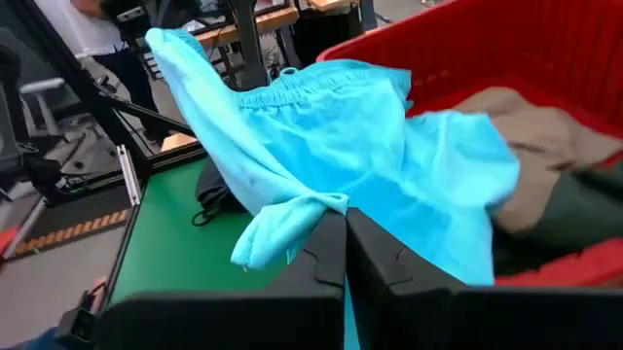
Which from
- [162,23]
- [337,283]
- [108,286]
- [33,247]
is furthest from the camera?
[33,247]

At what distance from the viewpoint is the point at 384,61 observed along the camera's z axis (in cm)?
63.9

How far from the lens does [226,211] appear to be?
0.66m

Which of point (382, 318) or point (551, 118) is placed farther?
point (551, 118)

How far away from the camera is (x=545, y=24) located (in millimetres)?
595

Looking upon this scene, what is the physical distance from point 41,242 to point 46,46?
243.3 centimetres

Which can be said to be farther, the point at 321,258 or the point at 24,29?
the point at 24,29

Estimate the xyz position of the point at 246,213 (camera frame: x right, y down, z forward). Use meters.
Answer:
(-0.130, 0.077, 0.652)

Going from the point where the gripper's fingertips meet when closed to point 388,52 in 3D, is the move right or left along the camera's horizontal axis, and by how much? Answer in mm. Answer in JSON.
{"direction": "right", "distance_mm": 148}

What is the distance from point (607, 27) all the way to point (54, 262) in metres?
2.92

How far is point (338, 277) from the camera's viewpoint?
63mm

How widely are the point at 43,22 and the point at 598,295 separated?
889 mm

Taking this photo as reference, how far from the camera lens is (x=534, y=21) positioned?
61.8 cm

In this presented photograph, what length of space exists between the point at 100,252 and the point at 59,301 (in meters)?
0.37

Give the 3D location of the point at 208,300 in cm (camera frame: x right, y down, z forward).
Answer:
(-1.1, 1.4, 3.4)

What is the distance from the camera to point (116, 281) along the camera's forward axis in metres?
0.59

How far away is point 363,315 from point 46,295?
258.1 cm

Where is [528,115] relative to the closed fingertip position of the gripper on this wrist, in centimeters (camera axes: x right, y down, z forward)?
(36.8, -12.5, 43.4)

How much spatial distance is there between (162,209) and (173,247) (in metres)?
0.14

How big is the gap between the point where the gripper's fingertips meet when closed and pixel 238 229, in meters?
0.54

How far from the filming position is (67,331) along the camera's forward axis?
1.534 feet

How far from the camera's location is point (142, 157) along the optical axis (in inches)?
33.46

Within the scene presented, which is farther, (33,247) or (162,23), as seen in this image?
(33,247)

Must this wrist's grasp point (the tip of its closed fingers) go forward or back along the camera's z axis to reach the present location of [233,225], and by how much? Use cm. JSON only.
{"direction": "forward", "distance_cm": 52.6}

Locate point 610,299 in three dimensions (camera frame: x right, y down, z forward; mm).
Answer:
(34, 14, 35)

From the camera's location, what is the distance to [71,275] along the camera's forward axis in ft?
6.66

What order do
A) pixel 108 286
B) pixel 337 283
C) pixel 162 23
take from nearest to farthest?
pixel 337 283 < pixel 162 23 < pixel 108 286
